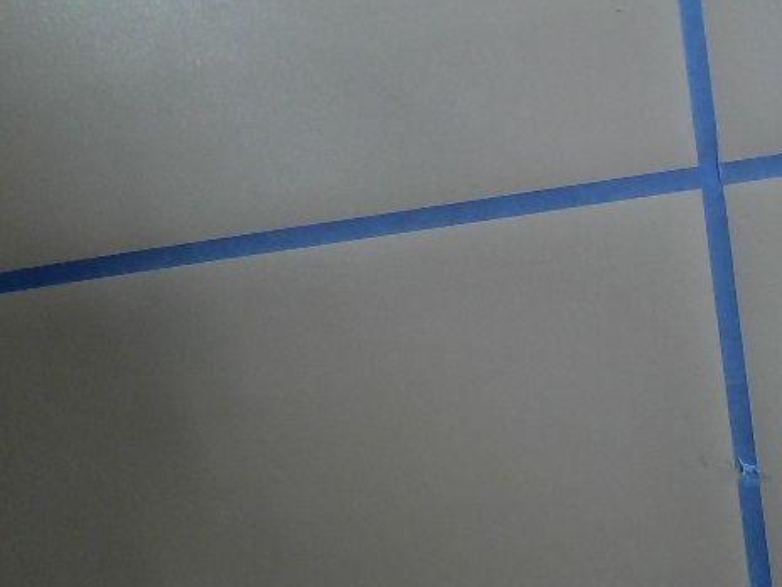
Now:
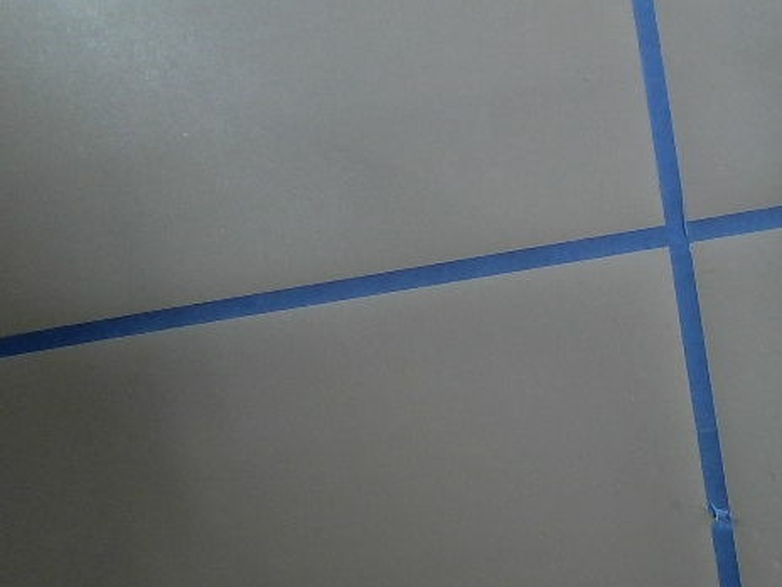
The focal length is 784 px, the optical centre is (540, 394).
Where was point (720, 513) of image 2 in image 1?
[747, 468]
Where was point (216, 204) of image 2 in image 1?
[228, 136]
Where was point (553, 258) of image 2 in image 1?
[580, 199]
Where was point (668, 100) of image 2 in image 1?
[704, 34]
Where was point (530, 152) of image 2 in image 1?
[558, 87]
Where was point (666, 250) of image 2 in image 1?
[698, 193]
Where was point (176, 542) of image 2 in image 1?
[181, 488]
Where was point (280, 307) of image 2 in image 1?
[293, 246]
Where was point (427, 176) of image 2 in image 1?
[449, 110]
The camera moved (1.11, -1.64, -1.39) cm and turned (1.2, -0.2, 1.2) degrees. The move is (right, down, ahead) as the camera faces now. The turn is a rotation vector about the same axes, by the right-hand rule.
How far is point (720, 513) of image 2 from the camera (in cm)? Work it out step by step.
In image 1: (747, 468)
Lens distortion: small
With the camera's turn undone = (747, 468) rotated by (-1.2, 0.2, -1.2) degrees = (752, 480)
Disparity in y = 480 - 513 = -33 px
Pixels from centre = 480 - 394 = 86 px
Depth = (focal length · move down - pixels from centre · move ahead) / disparity = (784 · (-1.64) - 86 · (-1.39)) / (-33) = (-1285.76 - (-119.54)) / (-33) = -1166.22 / (-33) = 35.3 cm
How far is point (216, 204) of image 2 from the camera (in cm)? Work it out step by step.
In image 1: (228, 136)
Lens distortion: small
With the camera's turn undone = (228, 136) rotated by (-1.2, 0.2, -1.2) degrees = (228, 161)
Disparity in y = 161 - 204 = -43 px
Pixels from centre = 161 - 394 = -233 px
Depth = (focal length · move down - pixels from centre · move ahead) / disparity = (784 · (-1.64) - (-233) · (-1.39)) / (-43) = (-1285.76 - 323.87) / (-43) = -1609.63 / (-43) = 37.4 cm
